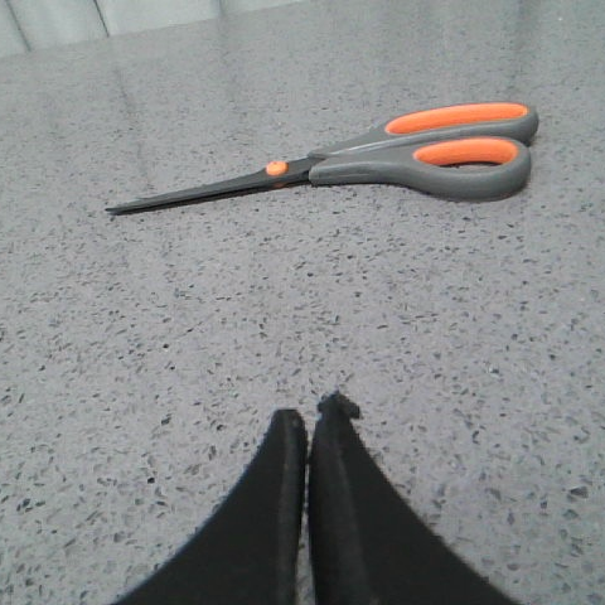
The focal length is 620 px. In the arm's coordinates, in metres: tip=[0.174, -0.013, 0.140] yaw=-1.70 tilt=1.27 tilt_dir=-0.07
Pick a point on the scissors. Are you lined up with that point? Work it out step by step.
Scissors: at (410, 150)
Spot straight below the gripper: (332, 560)
Gap right in the image ≈ 0.041 m
Gap up in the image ≈ 0.183 m
Image right, in the arm's axes = (cos(yaw), sin(yaw)) = (cos(-1.70), sin(-1.70)) = (-0.129, -0.992)
Image up, in the arm's axes = (-sin(yaw), cos(yaw)) = (0.992, -0.129)
Move = gap right · image right + gap up · image up = 0.041 · (-0.129, -0.992) + 0.183 · (0.992, -0.129) = (0.176, -0.064) m
Goal = tip + move = (0.174, -0.013) + (0.176, -0.064) = (0.350, -0.077) m
Distance to move = √(0.176² + (-0.064)²) = 0.187 m
Lined up (within 0.02 m)? 0.187 ≥ 0.02, so no
